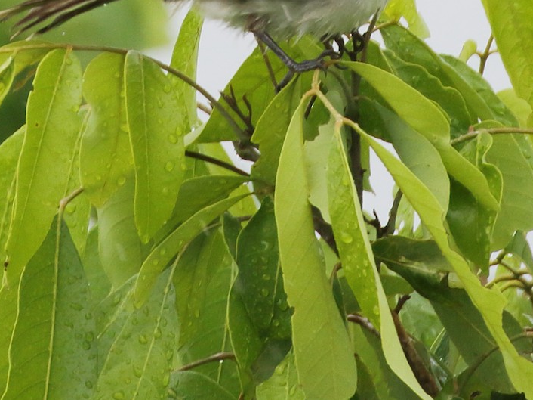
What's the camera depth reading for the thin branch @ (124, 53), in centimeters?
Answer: 61.8
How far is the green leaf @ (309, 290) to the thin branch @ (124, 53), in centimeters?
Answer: 12.6
